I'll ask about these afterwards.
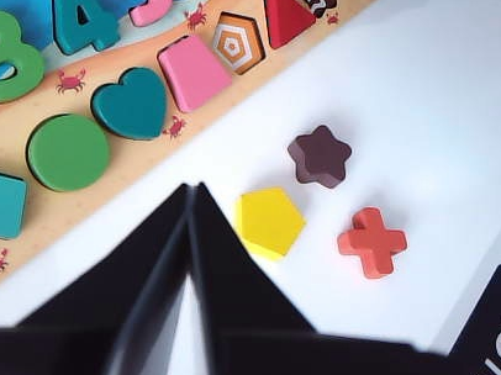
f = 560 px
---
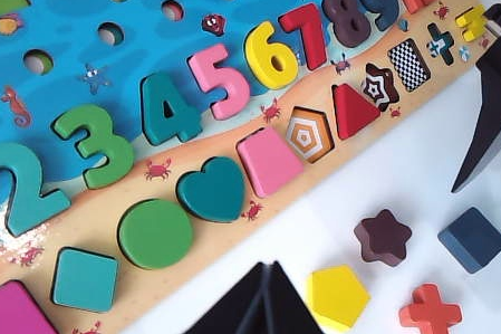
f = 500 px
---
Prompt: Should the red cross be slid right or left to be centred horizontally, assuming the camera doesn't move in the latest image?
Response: Left.

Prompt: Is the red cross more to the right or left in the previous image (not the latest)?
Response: Right.

